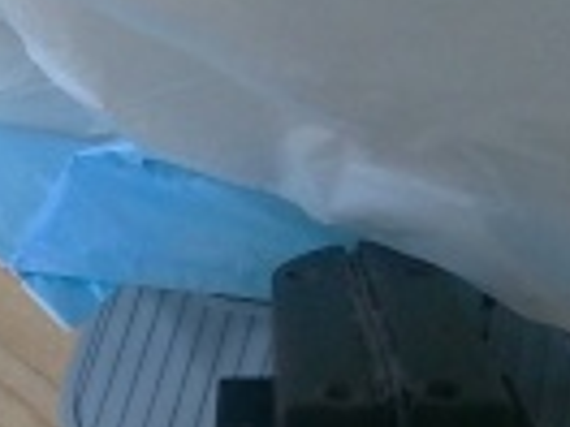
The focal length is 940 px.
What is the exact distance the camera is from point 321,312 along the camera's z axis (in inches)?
3.55

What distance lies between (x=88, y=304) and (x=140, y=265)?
12 millimetres

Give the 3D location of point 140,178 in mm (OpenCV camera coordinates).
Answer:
(-18, -4, 115)

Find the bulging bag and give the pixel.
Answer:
(563, 19)

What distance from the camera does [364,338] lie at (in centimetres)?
8.6

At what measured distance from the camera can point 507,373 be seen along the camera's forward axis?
0.09 meters

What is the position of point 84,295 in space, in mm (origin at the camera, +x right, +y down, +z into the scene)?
(-24, 10, 110)

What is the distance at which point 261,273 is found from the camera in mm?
105

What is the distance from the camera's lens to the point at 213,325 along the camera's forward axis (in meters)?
0.10

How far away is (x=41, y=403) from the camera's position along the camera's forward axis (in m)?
0.13

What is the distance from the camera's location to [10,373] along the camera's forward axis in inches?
5.28

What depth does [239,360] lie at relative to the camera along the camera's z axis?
3.89 inches
